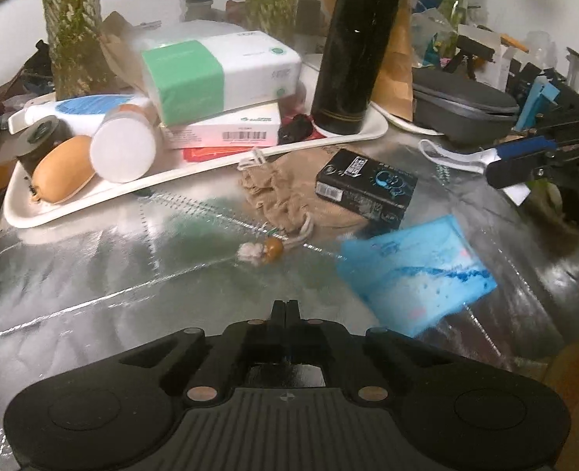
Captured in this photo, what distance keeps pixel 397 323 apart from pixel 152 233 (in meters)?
0.18

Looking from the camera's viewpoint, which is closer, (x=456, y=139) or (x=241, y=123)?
(x=241, y=123)

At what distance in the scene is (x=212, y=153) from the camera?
24.4cm

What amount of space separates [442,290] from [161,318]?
7.14 inches

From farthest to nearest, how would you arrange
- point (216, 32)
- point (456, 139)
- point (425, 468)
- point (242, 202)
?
point (456, 139) > point (216, 32) > point (242, 202) > point (425, 468)

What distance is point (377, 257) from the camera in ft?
0.61

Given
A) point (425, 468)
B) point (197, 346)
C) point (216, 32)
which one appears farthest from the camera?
point (216, 32)

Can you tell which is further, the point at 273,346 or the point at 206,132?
the point at 206,132

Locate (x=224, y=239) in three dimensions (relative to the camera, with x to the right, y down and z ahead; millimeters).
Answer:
(-45, 3, 196)

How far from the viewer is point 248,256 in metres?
0.19

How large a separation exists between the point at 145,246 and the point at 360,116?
0.26 metres

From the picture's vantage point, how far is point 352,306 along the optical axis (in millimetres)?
179

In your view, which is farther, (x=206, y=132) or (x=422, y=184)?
(x=422, y=184)

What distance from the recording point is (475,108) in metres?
0.28

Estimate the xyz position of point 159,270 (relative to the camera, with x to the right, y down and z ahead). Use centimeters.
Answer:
(-8.5, 2.2, 17.4)

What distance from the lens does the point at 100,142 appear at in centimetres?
16.8

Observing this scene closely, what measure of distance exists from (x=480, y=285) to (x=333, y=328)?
5.68 inches

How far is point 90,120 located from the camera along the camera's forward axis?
21.0cm

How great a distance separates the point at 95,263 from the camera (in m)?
0.17

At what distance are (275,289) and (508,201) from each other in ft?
1.08

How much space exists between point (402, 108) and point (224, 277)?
0.32m

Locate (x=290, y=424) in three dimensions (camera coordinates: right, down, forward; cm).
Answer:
(0.0, 3.7, 4.8)

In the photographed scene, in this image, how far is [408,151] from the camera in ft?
1.03
